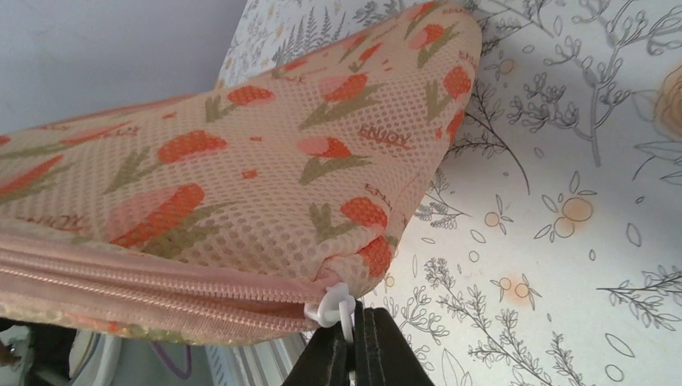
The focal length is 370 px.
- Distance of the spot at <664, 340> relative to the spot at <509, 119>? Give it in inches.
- 4.8 in
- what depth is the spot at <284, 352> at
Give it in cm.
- 31.6 cm
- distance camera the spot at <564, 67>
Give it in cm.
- 18.5 cm
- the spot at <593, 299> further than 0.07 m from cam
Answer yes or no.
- yes
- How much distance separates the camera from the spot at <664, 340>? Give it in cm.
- 13.4 cm
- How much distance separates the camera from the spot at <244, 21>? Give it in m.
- 0.586 m
